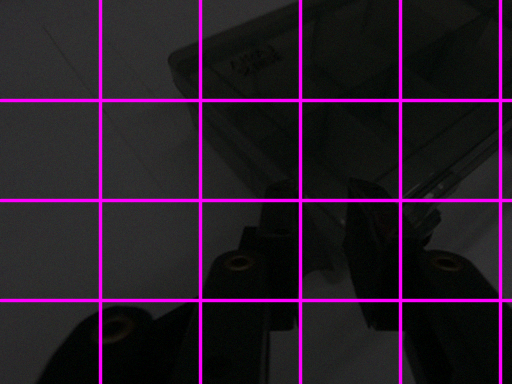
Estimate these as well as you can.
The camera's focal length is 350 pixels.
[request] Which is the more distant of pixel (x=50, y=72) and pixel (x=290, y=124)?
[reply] Pixel (x=50, y=72) is the more distant one.
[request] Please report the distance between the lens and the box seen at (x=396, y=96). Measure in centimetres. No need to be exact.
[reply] Around 19 centimetres.
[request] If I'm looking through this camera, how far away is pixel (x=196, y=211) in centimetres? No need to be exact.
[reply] Close to 18 centimetres.
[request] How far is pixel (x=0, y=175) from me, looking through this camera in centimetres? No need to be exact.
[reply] Estimated at 20 centimetres.
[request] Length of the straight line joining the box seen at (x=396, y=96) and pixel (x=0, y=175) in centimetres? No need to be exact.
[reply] My estimate is 22 centimetres.
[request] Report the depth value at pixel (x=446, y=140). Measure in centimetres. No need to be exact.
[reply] Roughly 13 centimetres from the viewpoint.
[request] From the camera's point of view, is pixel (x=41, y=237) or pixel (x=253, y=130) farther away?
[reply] I'd go with pixel (x=41, y=237).
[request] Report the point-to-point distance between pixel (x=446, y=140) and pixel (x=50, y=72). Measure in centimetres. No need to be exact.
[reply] 24 centimetres or so.
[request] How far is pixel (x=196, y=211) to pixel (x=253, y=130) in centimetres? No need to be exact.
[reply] roughly 6 centimetres
